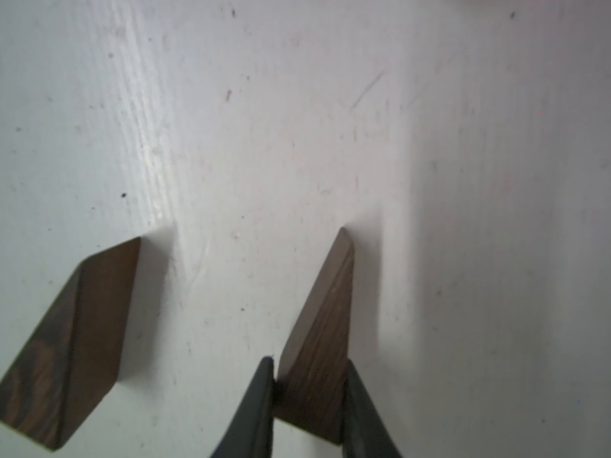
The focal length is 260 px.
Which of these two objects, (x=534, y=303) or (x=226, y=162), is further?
(x=534, y=303)

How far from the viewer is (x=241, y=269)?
105 mm

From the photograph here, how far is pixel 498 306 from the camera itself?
117 millimetres

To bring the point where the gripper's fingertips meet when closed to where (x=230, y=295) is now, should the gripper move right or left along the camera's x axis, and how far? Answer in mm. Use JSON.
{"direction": "left", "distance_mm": 30}

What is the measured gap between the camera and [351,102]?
9.7cm

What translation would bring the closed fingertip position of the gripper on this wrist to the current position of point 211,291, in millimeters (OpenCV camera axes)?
(-38, -26, 10)

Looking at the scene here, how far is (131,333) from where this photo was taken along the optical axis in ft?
0.348

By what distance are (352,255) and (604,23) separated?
128mm

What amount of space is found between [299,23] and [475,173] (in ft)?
0.284

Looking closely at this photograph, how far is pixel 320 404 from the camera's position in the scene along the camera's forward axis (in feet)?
0.261

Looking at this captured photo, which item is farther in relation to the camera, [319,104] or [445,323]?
[445,323]

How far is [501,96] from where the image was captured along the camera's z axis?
10.1cm

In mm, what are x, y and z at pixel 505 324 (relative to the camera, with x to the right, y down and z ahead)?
(91, 41, 119)

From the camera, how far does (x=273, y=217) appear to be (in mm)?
102

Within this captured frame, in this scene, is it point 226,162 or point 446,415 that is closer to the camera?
point 226,162

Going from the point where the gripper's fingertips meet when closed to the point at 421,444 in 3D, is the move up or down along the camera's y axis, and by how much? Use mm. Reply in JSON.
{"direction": "down", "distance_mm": 48}

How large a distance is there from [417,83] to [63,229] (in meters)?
0.145

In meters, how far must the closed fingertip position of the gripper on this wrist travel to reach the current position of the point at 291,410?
0.017

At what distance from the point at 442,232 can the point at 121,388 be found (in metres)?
0.151

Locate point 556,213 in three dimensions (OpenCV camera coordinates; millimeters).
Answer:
(107, -6, 111)

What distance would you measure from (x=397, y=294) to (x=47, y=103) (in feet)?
0.494

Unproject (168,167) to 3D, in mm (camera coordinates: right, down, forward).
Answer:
(-52, -22, 96)

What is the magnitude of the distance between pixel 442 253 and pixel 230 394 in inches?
4.30

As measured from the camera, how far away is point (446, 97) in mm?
100

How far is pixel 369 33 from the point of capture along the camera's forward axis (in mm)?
94
